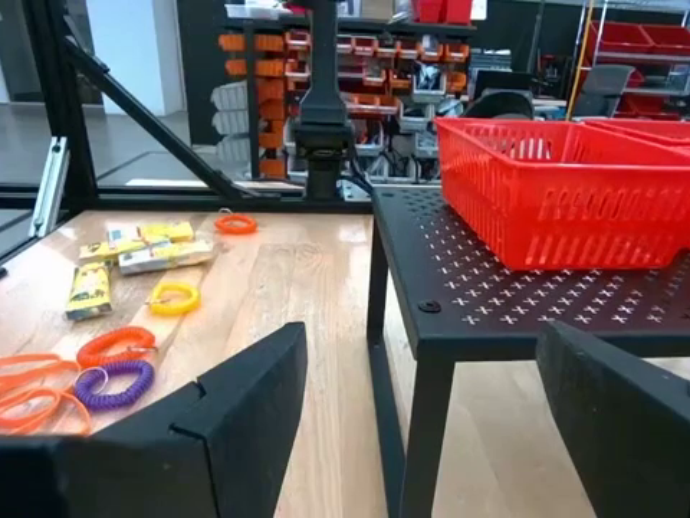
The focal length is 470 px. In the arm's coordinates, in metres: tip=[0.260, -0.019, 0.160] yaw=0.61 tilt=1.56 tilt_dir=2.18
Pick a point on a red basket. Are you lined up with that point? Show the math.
Red basket: at (577, 196)
Going straight down, the gripper lands: below the image
Gap right in the image ≈ 0.078 m
Gap up in the image ≈ 0.109 m
Image right, in the arm's axes = (cos(yaw), sin(yaw)) = (cos(0.61), sin(0.61)) = (0.820, 0.573)
Image up, in the arm's axes = (-sin(yaw), cos(yaw)) = (-0.573, 0.820)
Move = gap right × image right + gap up × image up = 0.078 × (0.820, 0.573) + 0.109 × (-0.573, 0.820) = (0.002, 0.134) m
Goal = tip + move = (0.260, -0.019) + (0.002, 0.134) = (0.262, 0.115) m
Length of the move = √(0.002² + 0.134²) = 0.134 m
Lined up (within 0.02 m)? 0.134 ≥ 0.02, so no
